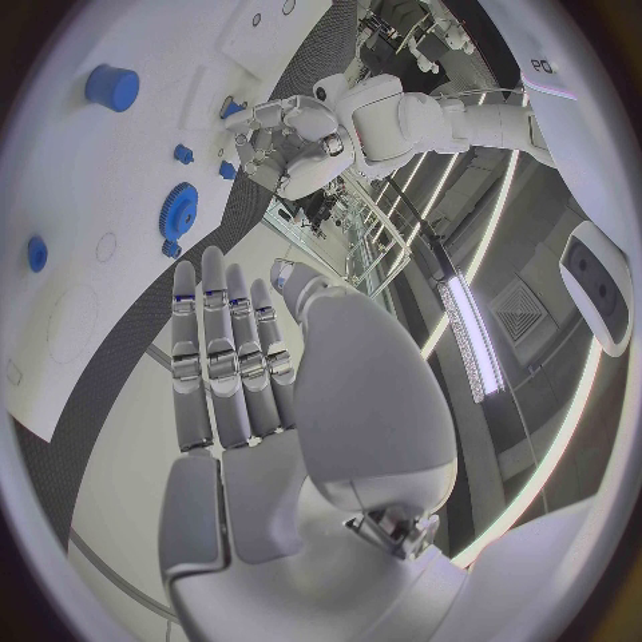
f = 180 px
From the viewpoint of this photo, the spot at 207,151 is 170 mm away.
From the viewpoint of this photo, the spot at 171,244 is 187 mm away.
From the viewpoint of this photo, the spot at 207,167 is 192 mm away.
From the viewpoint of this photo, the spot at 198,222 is 256 mm away.
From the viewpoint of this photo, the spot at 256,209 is 582 mm away.
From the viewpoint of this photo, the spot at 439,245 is 613 mm away.
